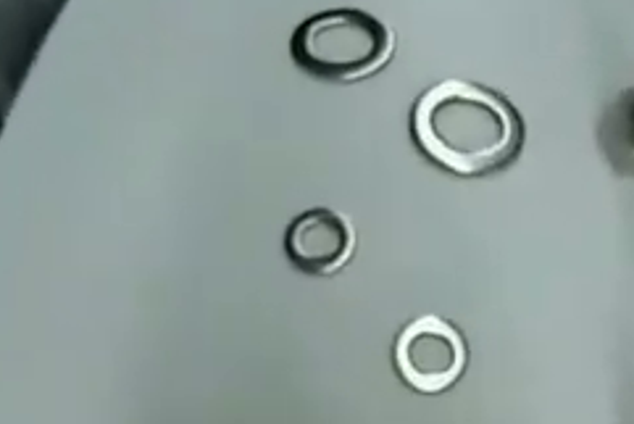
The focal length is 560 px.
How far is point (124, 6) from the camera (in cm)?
19.8
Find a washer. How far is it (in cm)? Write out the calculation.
Position in the image: (430, 354)
Edge pixels: (401, 327), (455, 381)
Span in the image = √((455 - 401)² + (381 - 327)²) = 76 px
Physical span ≈ 2.0 cm
Depth = focal length × physical span / span in the image = 560 × 2.0 / 76 = 14.7 cm
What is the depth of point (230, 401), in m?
0.136
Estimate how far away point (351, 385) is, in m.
0.138
